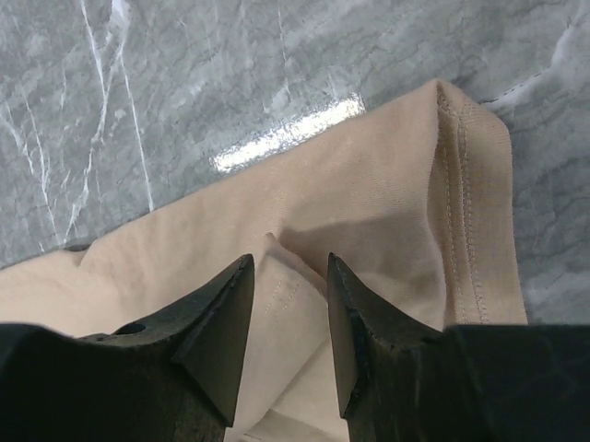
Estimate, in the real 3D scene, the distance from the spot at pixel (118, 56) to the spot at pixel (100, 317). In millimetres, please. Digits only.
175
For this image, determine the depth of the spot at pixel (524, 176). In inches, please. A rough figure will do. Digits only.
5
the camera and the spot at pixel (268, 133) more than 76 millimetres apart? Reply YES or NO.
YES
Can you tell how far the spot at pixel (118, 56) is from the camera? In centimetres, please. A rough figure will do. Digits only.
20
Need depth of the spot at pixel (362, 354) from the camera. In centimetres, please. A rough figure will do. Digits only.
6
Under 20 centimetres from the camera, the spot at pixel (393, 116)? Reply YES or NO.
YES
